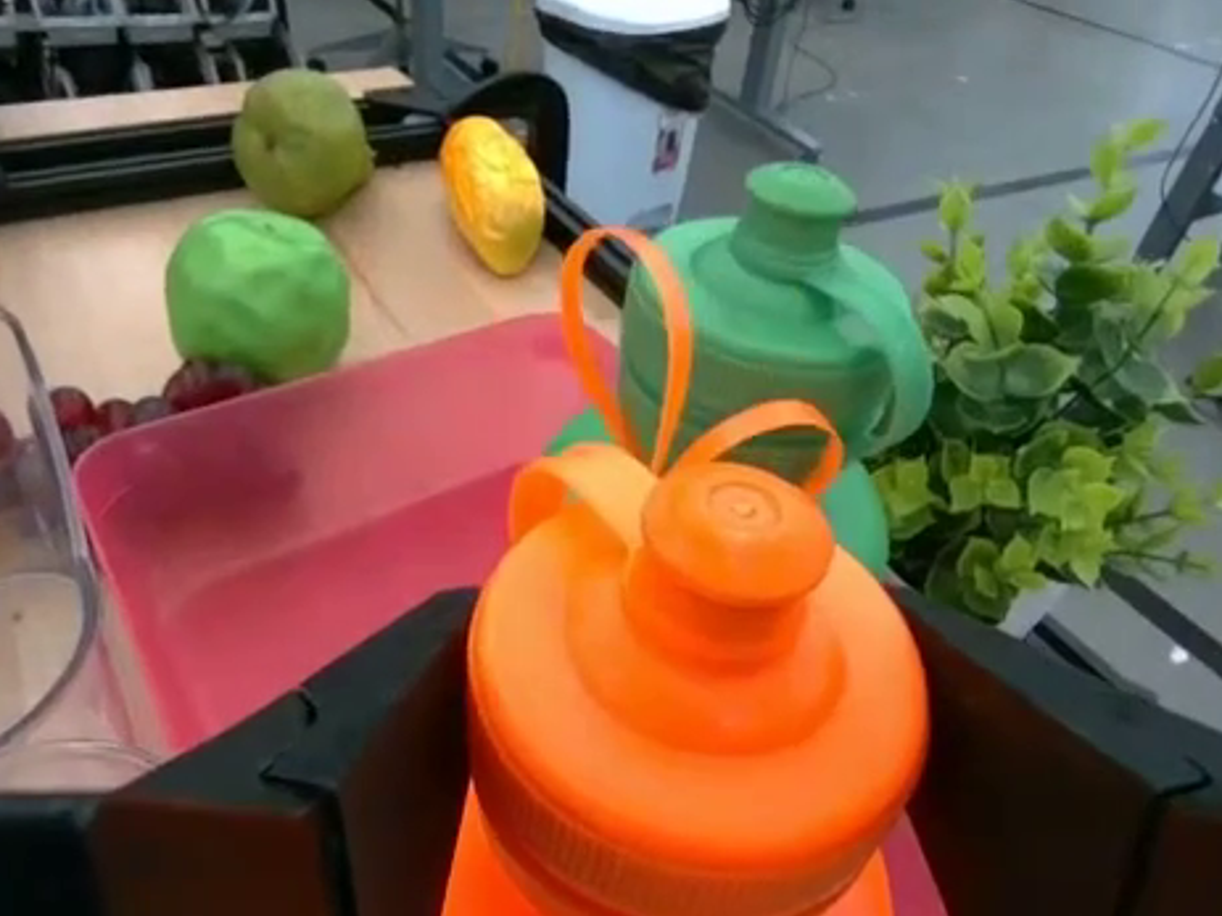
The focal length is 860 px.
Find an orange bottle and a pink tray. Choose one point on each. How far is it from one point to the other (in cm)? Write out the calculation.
Orange bottle: at (698, 674), depth ~ 7.4 cm
Pink tray: at (294, 508), depth ~ 32.4 cm
Gap across the image ~ 12.0 cm
Depth gap = 32.4 - 7.4 = 25.0 cm
Straight-line distance = sqrt(gap across the image**2 + depth gap**2) = sqrt(12.0**2 + 25.0**2) = 27.7 cm
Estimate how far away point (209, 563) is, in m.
0.311
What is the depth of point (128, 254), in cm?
46.9
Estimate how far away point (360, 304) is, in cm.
45.2
